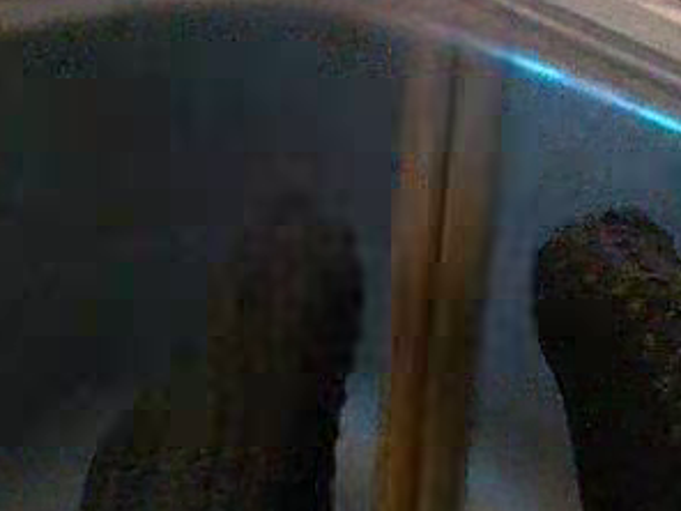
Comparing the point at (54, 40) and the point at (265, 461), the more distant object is the point at (54, 40).
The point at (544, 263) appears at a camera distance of 99 millimetres.
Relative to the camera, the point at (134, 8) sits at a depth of 249 millimetres.
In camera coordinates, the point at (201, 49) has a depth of 267 millimetres.
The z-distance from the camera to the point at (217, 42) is 269 millimetres.
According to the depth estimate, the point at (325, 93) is 291 millimetres from the camera.
